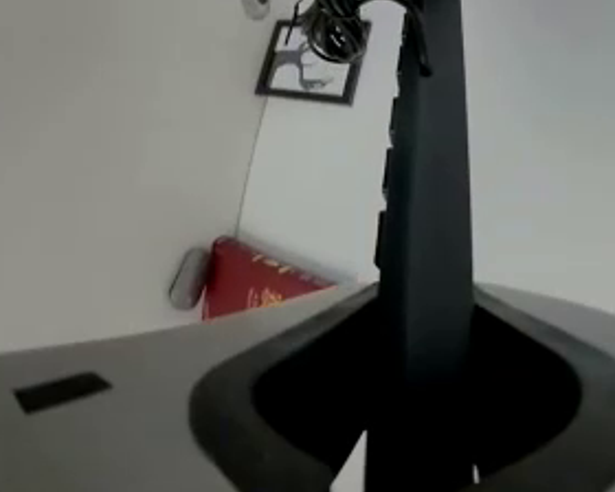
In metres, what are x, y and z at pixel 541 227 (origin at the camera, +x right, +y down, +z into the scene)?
(0.285, -0.005, 0.354)

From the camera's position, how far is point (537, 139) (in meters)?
0.338

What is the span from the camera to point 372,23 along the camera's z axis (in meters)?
0.469

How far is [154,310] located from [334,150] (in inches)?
15.99

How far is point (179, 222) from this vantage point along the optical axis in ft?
1.966

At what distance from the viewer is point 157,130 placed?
516mm

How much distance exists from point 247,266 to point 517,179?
45.6 centimetres

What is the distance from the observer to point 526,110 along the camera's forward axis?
0.341 m

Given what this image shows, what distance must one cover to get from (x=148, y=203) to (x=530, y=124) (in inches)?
22.80

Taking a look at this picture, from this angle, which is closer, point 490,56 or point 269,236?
point 490,56

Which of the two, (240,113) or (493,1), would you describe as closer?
(493,1)

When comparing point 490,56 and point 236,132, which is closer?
point 490,56

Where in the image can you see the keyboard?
[427,207]

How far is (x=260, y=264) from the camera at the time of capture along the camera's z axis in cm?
61.0

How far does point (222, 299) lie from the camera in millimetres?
641

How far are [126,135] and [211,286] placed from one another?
299mm

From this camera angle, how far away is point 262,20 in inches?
22.88

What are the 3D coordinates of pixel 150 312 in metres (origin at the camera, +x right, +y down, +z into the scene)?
(-0.261, 0.119, 0.598)
